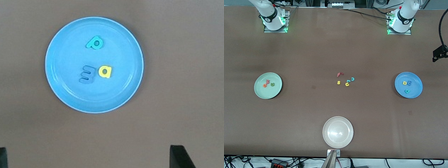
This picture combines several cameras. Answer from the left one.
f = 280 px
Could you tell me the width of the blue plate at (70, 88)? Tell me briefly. 7.9 in, roughly.
